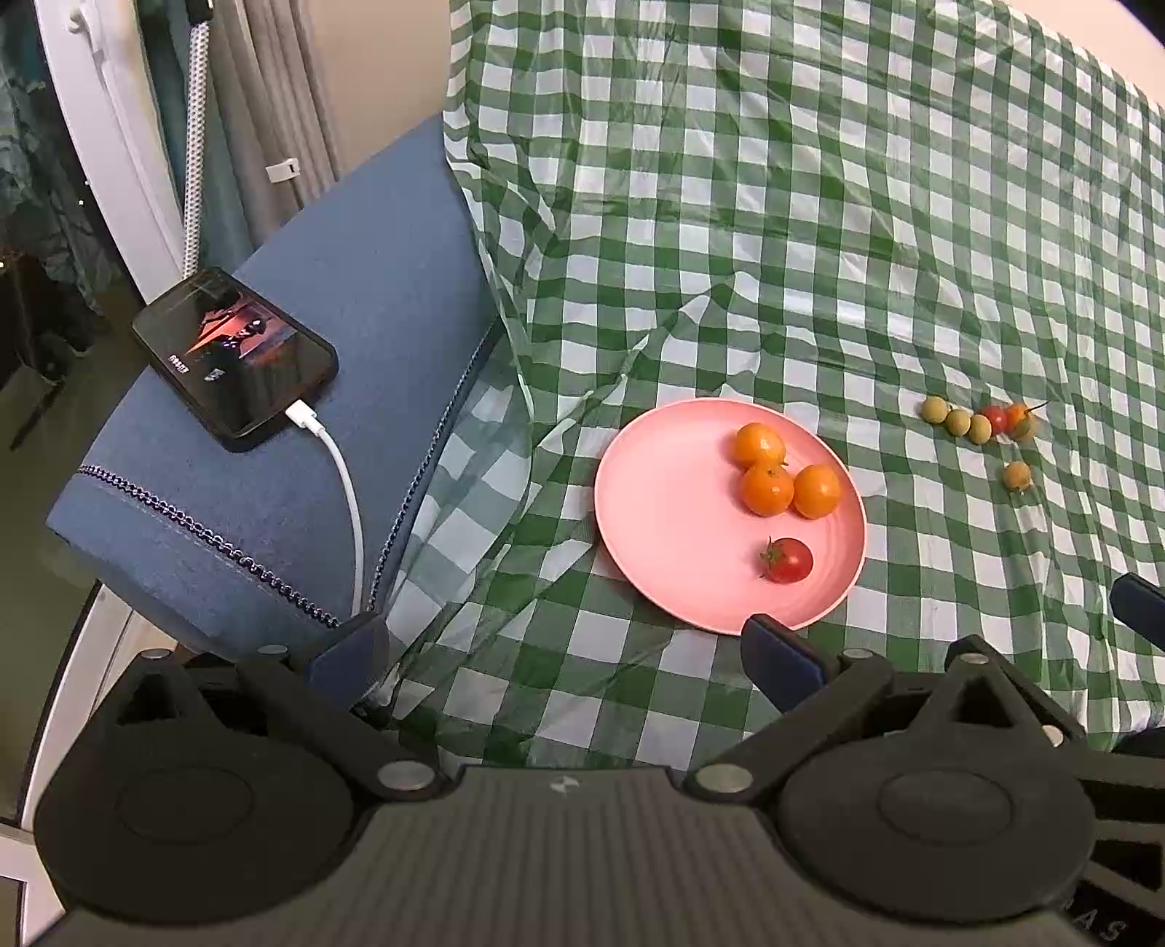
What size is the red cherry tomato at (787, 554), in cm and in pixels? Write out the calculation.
True size: about 3.0 cm
Edges: (787, 537), (787, 583)
Size in pixels = 583 - 537 = 46 px
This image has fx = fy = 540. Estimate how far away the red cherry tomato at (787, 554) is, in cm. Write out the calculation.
Depth = focal length * true size / size in pixels = 540 * 3.0 / 46 = 35.2 cm
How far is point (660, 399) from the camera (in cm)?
45.0
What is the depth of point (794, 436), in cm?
40.0
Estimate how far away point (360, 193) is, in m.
0.39
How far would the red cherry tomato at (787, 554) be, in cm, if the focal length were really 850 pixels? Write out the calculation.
Depth = focal length * true size / size in pixels = 850 * 3.0 / 46 = 55.4 cm
